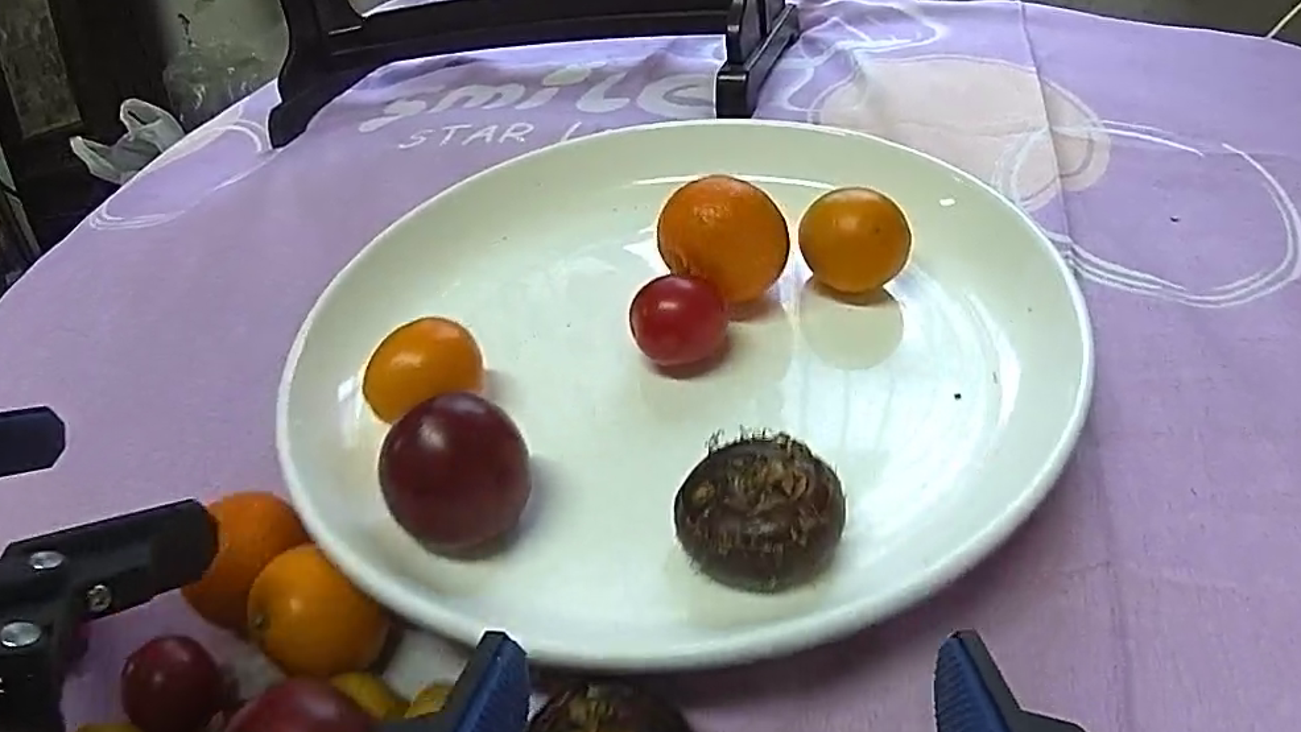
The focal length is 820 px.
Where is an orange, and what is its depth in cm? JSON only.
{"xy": [718, 228], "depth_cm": 25.7}
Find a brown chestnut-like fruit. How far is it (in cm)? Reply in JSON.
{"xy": [763, 508], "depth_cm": 19.1}
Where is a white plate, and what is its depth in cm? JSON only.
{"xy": [945, 395], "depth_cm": 24.7}
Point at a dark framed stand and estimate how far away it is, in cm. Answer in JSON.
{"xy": [337, 44], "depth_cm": 51.4}
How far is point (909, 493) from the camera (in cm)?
22.1
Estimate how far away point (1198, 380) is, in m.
0.241
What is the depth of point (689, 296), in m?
0.249
